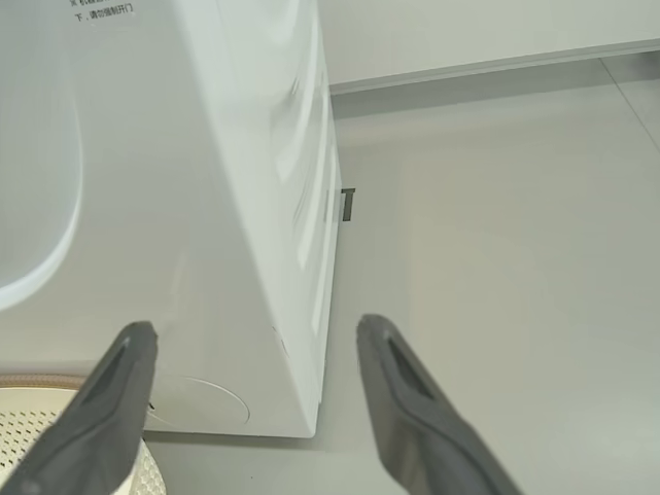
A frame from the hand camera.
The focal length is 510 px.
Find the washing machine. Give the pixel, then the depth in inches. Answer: (178, 157), 10.4 inches
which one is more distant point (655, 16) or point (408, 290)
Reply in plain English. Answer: Depth comparison of point (655, 16) and point (408, 290): the farther is point (655, 16).
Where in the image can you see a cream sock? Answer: I can't find the cream sock in this picture.
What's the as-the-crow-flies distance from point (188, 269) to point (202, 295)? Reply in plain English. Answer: A string stretched from point (188, 269) to point (202, 295) would measure 1.0 inches.
